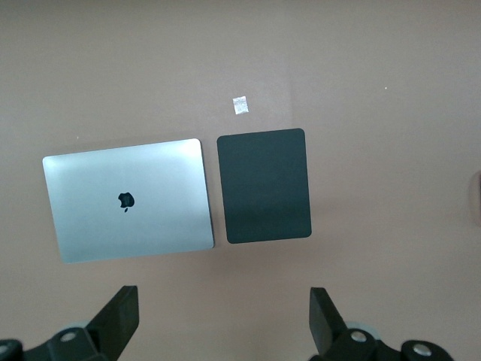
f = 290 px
> Is the silver laptop @ <129, 201>'s width bigger than 38 centimeters?
No
> How long is the silver laptop @ <129, 201> in reality? Answer in cm. Tell me briefly.
I make the silver laptop @ <129, 201> about 30.3 centimeters.
> What is the distance between the camera and the silver laptop @ <129, 201>? Answer in cm. Tell me briefly.
The silver laptop @ <129, 201> sits about 54.6 centimeters away.
